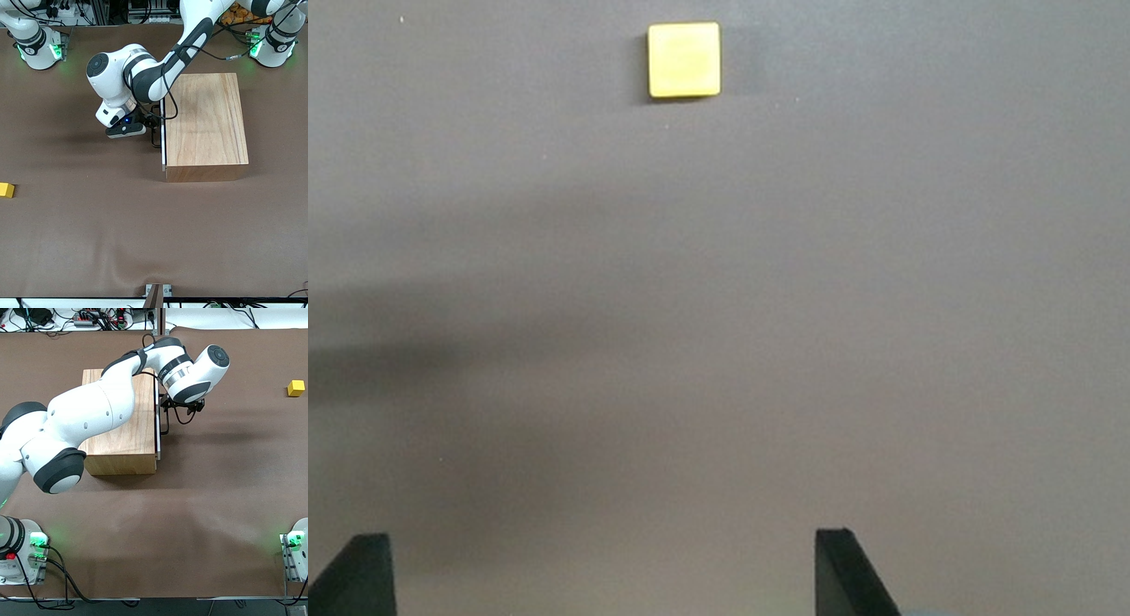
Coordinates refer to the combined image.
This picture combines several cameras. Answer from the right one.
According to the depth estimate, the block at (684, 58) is 51.9 cm from the camera.
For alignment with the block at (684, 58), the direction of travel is right.
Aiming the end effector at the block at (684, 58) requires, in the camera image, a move up.
